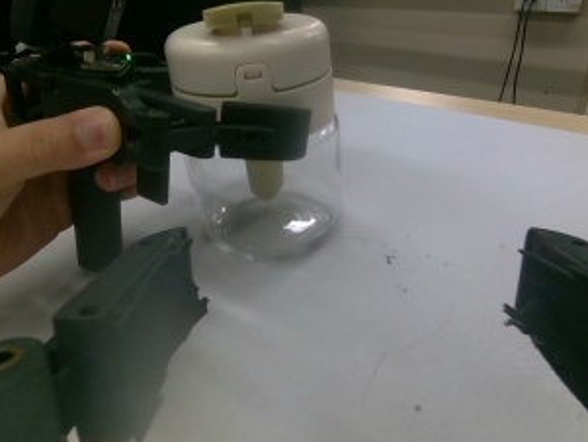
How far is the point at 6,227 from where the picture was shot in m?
0.195

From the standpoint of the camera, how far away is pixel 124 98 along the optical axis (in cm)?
15.6

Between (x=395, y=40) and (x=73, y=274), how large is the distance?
147.2cm

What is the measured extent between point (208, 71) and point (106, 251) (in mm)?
111

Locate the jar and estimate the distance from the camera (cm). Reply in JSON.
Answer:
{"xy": [251, 51], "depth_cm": 17.4}

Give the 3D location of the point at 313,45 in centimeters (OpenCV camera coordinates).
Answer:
(0.9, -7.6, 18.5)

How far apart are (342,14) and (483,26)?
50.2cm

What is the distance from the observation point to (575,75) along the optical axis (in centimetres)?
120.9

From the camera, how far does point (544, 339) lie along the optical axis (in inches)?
3.49

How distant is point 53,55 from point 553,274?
0.647 ft

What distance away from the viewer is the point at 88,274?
0.244m

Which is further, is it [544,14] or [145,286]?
[544,14]

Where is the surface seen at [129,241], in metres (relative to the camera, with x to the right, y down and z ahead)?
(-0.101, 0.013, 0.268)

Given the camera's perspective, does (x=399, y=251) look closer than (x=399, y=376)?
No

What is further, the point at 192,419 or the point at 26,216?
the point at 26,216

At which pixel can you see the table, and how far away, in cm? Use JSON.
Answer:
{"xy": [489, 184], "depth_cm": 28.2}

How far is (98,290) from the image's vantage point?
0.240 ft

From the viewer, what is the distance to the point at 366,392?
0.543 feet

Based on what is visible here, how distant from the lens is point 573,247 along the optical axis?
0.281 feet
